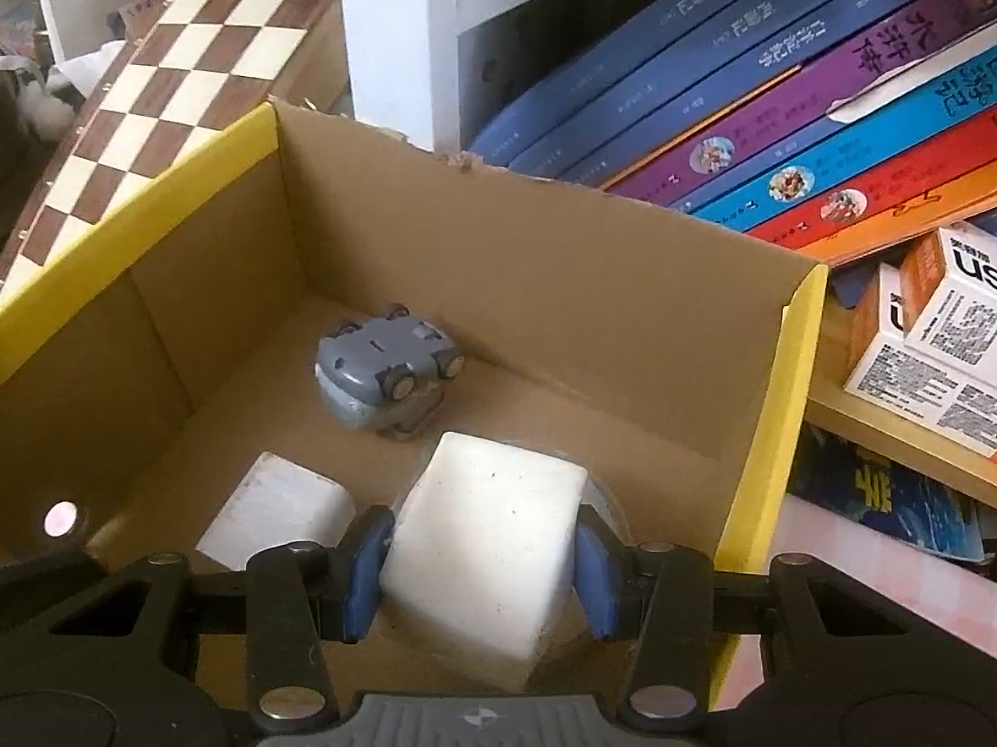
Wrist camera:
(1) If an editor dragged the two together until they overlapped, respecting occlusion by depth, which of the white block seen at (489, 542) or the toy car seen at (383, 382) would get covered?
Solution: the toy car
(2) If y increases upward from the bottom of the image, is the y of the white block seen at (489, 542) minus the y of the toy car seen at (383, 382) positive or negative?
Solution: negative
